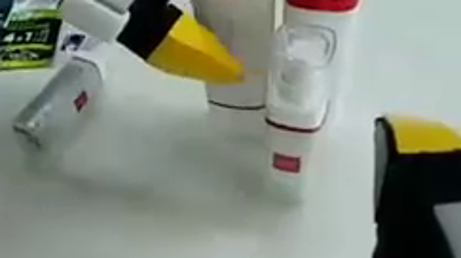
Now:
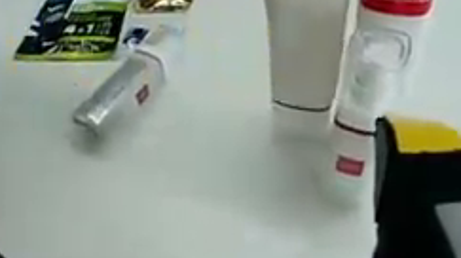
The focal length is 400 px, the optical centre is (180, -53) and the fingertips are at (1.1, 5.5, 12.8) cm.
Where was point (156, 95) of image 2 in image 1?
[94, 101]
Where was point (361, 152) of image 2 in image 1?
[295, 149]
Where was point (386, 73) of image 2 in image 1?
[312, 69]
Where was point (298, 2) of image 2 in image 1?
[223, 2]
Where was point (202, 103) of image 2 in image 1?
[140, 106]
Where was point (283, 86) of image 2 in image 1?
[217, 86]
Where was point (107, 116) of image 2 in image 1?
[46, 124]
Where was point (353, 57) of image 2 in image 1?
[279, 55]
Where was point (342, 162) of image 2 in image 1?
[278, 159]
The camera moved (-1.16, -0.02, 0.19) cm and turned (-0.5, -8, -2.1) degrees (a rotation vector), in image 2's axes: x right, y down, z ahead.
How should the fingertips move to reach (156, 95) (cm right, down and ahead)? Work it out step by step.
In image 1: (94, 101)
Lens distortion: too large to triangulate
Depth ≈ 30.8 cm
Right of the camera ≈ -2.0 cm
Down from the camera ≈ 12.0 cm
From the fingertips = (right, down, depth) - fingertips = (-2.0, 12.0, 30.8) - (1.1, 5.5, 12.8) = (-3.1, 6.5, 18.0) cm
Would closing now pinch that exact spot? no
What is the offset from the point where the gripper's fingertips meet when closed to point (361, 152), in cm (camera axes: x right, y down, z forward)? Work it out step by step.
In image 1: (295, 149)
Lens distortion: too large to triangulate
Depth ≈ 15.9 cm
Right of the camera ≈ 8.7 cm
Down from the camera ≈ 9.8 cm
From the fingertips = (right, down, depth) - fingertips = (8.7, 9.8, 15.9) - (1.1, 5.5, 12.8) = (7.6, 4.3, 3.1) cm
Would closing now pinch that exact spot? no
